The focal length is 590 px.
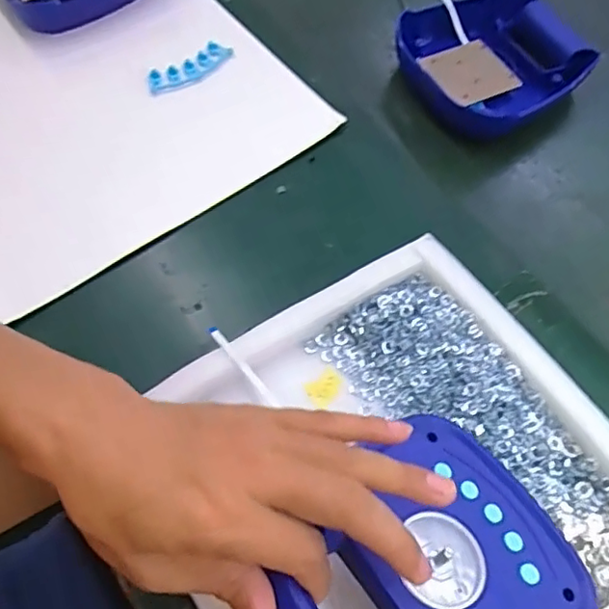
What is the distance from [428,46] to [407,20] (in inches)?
1.33

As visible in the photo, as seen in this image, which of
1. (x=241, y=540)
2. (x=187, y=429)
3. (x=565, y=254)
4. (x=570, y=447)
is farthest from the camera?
(x=565, y=254)

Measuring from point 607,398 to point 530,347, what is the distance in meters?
0.082

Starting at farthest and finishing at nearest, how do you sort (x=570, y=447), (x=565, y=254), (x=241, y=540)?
(x=565, y=254), (x=570, y=447), (x=241, y=540)

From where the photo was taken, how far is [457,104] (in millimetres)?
580

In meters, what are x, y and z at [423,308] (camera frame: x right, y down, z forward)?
(0.092, 0.004, 0.454)

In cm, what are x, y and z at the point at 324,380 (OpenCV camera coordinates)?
(1.5, 5.8, 44.6)

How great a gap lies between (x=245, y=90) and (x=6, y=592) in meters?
0.539

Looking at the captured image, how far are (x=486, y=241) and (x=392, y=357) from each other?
0.159 metres

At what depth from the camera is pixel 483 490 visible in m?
0.344

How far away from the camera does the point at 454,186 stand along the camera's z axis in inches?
21.74

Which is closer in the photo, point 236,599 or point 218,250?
point 236,599

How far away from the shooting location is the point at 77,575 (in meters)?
0.518

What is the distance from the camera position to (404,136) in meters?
0.651

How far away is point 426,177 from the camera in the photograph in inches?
21.44

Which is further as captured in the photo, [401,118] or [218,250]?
[401,118]

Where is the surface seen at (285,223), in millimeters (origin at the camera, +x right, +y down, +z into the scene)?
(-17, -74, 544)

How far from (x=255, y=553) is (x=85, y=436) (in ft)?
0.325

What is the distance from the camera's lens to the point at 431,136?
0.625 metres

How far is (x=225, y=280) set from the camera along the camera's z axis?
1.735ft

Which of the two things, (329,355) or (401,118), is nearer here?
(329,355)

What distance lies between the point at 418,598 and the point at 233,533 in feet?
0.379

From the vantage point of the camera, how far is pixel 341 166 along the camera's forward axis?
0.555 metres
